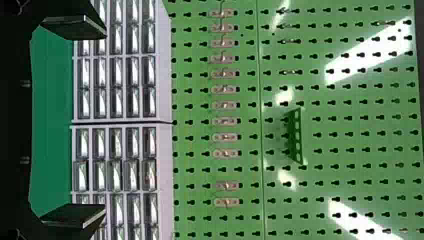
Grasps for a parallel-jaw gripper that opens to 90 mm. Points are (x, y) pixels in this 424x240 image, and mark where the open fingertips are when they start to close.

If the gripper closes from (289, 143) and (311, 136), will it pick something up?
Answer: Yes

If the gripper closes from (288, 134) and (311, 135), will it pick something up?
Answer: Yes

